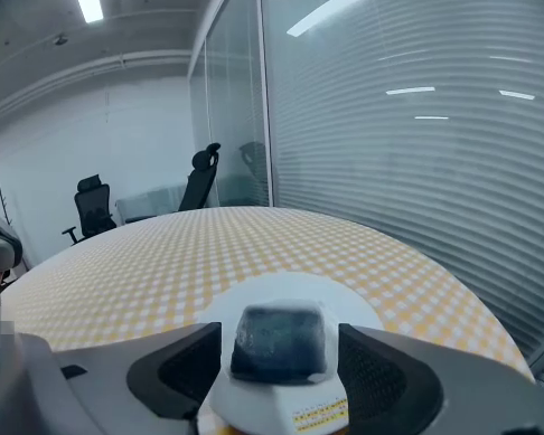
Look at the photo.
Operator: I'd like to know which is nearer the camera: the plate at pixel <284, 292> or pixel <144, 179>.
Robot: The plate at pixel <284, 292>
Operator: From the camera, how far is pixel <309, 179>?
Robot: 62.5 cm
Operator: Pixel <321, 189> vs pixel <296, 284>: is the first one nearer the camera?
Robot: No
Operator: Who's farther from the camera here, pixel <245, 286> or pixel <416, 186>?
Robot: Pixel <416, 186>
